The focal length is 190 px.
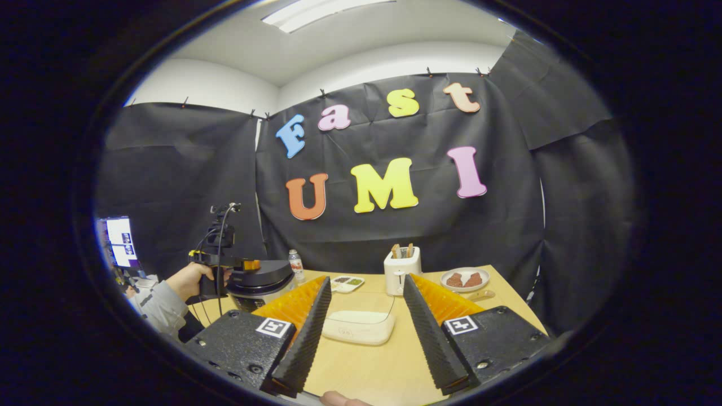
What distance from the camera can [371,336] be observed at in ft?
1.030

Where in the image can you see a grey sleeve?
(154,299)

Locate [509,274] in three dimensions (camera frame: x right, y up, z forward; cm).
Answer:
(81.7, -42.6, 69.5)

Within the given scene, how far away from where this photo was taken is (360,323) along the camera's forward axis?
31.9 cm

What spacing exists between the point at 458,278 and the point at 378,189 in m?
0.641

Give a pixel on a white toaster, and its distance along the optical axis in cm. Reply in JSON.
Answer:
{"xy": [402, 270], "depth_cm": 57.6}

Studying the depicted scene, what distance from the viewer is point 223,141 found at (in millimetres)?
1037

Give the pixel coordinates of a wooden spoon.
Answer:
(479, 294)

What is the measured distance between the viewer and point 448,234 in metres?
0.827

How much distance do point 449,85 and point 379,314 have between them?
1.420m

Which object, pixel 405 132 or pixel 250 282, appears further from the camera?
pixel 405 132

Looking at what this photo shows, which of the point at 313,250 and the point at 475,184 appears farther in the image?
the point at 313,250

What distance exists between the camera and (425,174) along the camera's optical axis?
0.886m

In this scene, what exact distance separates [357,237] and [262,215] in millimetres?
690

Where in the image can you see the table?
[389,360]

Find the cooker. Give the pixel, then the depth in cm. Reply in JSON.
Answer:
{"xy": [262, 279], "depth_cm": 40.6}

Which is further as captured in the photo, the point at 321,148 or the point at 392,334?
the point at 321,148

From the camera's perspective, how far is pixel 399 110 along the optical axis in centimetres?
94.4

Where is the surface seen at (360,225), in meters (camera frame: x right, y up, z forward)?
(-0.012, -0.116, 0.978)

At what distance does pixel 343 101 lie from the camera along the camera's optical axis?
3.484 ft

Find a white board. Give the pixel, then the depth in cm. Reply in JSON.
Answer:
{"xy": [357, 327], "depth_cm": 31.9}

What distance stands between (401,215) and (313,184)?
0.566 m

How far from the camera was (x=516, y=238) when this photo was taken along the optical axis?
690 mm
